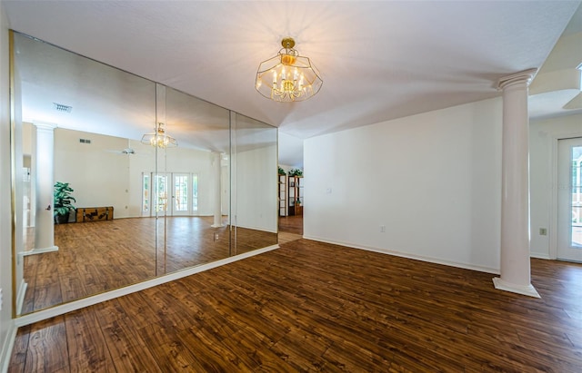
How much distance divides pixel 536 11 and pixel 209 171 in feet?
14.3

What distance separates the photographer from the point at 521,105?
2.54 metres

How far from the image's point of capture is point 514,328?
1.86 metres

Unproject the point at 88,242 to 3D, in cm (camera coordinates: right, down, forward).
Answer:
(-268, 75, 270)

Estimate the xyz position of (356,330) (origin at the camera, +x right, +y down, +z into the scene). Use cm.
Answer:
(58, 129, 181)

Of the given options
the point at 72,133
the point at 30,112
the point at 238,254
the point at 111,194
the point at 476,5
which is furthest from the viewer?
the point at 238,254

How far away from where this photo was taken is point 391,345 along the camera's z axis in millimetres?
1646

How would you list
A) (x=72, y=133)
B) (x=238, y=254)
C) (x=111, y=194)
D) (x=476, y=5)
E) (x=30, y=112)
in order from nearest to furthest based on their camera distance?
1. (x=476, y=5)
2. (x=30, y=112)
3. (x=72, y=133)
4. (x=111, y=194)
5. (x=238, y=254)

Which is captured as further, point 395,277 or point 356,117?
point 356,117

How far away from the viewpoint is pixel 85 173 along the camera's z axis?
264 cm

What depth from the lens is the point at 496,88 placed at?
2.82 m

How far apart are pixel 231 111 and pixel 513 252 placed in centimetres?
464

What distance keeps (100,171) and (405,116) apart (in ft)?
16.7

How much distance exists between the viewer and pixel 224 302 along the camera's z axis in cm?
227

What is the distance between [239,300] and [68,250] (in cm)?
215

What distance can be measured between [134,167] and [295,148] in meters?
5.45

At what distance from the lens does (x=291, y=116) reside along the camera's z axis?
13.0 ft

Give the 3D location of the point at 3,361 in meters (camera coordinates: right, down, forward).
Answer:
(-2.02, 1.23, 1.43)

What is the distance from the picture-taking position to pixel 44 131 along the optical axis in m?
2.33

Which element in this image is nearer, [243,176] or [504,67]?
[504,67]

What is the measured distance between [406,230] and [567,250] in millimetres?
2725

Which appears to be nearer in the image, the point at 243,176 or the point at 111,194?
the point at 111,194

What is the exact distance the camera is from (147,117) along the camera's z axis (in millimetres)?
3076
